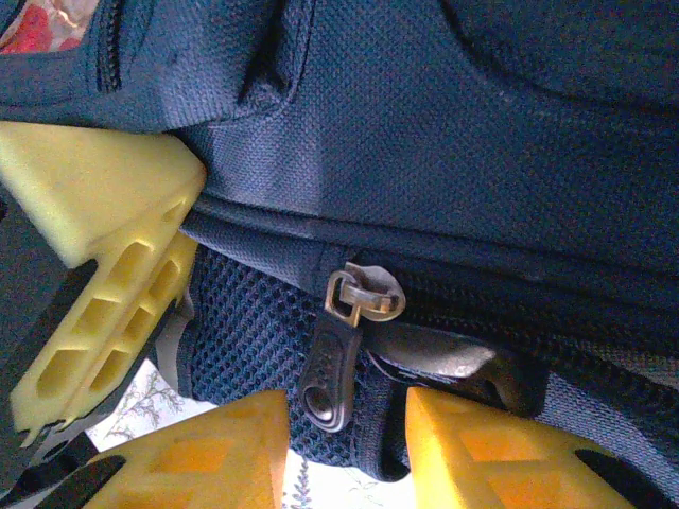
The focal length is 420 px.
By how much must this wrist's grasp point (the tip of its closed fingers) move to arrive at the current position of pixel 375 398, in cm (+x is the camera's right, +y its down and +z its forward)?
(0.6, -0.3, 0.0)

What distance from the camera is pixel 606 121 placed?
0.196ft

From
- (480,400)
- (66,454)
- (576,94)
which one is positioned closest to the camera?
(576,94)

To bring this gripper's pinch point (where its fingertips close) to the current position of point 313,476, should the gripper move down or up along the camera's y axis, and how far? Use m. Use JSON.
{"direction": "down", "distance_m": 0.057}

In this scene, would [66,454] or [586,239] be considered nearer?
[586,239]

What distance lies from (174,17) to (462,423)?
0.090m

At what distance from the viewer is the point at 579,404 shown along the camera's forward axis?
0.074 meters

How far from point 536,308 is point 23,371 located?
0.088 meters

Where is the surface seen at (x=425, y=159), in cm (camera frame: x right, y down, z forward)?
(1.5, -1.6, 7.2)

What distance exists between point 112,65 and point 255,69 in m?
0.035

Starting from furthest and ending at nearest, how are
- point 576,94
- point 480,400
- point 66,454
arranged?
point 66,454, point 480,400, point 576,94

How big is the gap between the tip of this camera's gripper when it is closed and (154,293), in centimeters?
5.5

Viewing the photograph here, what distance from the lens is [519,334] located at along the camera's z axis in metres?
0.075

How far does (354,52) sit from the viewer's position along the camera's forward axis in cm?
7.1

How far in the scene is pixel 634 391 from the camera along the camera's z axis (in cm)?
7.0

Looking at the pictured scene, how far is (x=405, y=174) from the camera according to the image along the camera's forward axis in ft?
0.244

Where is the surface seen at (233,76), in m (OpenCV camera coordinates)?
(-0.020, -0.033, 0.077)

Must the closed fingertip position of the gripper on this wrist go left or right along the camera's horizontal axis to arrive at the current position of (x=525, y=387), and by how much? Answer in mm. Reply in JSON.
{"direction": "right", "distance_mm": 32}

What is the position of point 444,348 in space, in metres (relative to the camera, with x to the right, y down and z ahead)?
(0.019, 0.018, 0.079)

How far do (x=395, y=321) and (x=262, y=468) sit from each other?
0.035m

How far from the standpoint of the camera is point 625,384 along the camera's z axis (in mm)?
70

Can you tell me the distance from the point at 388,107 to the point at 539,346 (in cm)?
5.0

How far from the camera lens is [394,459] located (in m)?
0.099

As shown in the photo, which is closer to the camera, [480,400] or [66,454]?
[480,400]

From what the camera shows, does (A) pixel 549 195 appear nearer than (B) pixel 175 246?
Yes

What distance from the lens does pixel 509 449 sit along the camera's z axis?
7.1cm

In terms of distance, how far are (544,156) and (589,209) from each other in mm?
11
